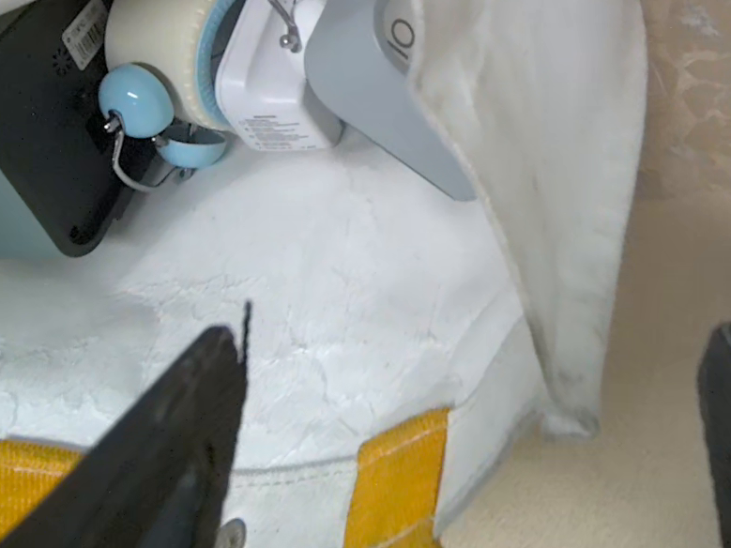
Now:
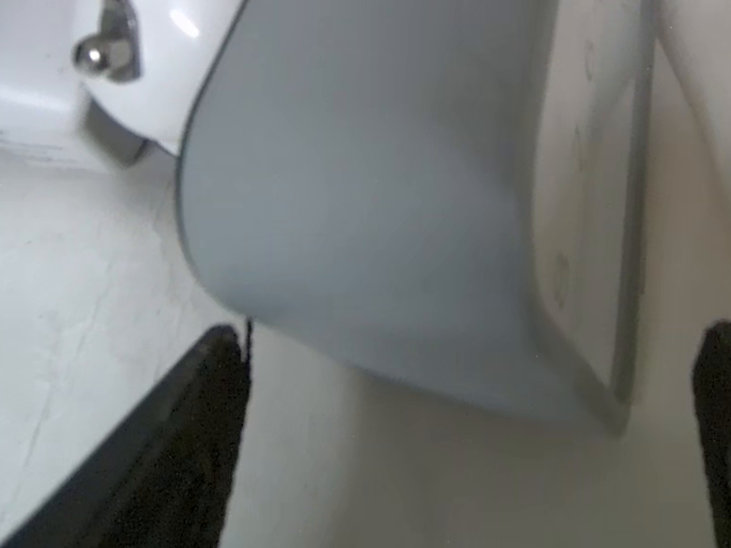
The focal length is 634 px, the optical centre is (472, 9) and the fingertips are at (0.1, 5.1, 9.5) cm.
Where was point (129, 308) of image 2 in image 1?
[335, 198]
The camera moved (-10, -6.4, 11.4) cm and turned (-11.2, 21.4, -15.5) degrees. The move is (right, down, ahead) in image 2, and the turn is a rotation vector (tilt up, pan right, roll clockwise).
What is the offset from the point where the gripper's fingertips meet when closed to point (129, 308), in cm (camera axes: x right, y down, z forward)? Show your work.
Match in image 1: (335, 198)
Lens distortion: small
With the camera's turn undone = (335, 198) rotated by (11.2, -21.4, 15.5) degrees = (25, 7)
Parallax in y = 7 - 308 = -301 px
Pixels from centre = 7 - 9 = -2 px
Depth = (focal length × move down - pixels from centre × move ahead) / parallax = (634 × (-6.4) - (-2) × 11.4) / (-301) = (-4057.6 - (-22.8)) / (-301) = -4034.8 / (-301) = 13.4 cm
Right of the camera ≈ -7.3 cm
Down from the camera ≈ 5.9 cm
From the fingertips = (right, down, depth) - fingertips = (-7.3, 5.9, 13.4) - (0.1, 5.1, 9.5) = (-7.4, 0.8, 3.9) cm
Is that point where the fingertips would close? no
